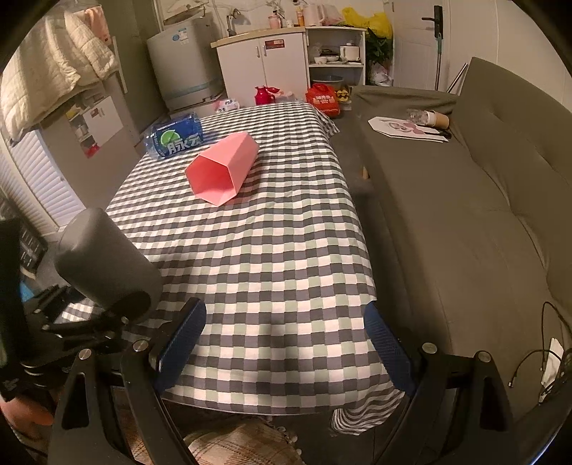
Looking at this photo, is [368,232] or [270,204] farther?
[368,232]

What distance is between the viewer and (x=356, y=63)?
1.37 metres

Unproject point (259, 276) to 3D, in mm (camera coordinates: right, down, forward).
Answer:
(-24, 32, 190)

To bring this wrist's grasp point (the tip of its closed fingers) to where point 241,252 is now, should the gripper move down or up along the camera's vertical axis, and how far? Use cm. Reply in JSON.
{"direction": "up", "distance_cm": 2.5}

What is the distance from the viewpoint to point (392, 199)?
0.56 metres

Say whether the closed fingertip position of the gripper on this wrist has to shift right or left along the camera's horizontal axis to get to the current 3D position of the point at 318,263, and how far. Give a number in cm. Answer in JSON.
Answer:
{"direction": "right", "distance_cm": 2.7}

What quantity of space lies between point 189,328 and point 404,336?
0.09 m

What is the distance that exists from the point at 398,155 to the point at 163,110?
1.98m

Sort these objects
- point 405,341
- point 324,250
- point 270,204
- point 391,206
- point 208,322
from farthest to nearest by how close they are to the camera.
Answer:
point 391,206, point 270,204, point 324,250, point 208,322, point 405,341

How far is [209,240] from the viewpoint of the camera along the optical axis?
8.81 inches

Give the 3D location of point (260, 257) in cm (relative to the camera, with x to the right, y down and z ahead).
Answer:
(-2.3, 1.6, 20.2)

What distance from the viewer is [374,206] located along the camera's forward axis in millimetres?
964

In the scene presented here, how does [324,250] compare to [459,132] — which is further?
[459,132]

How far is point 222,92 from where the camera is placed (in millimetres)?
1601

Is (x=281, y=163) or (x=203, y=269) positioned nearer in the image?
(x=203, y=269)

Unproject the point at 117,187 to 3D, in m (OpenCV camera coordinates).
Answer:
(-1.094, -0.337, 1.094)

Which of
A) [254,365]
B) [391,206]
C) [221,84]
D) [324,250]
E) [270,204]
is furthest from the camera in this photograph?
[221,84]

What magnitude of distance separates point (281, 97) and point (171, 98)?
1.00 meters

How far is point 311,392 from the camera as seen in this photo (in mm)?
126

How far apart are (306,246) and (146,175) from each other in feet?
1.11

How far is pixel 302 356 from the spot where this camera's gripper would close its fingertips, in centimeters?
5.1

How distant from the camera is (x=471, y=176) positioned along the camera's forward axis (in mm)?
549

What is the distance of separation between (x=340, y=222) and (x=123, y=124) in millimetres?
1699

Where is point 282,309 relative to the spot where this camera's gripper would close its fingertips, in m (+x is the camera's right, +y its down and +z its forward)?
(-0.004, 0.019, 0.040)

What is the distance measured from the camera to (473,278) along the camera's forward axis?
1.149 ft

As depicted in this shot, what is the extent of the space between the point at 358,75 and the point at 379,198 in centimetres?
162.7

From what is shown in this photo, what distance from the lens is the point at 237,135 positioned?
0.26 meters
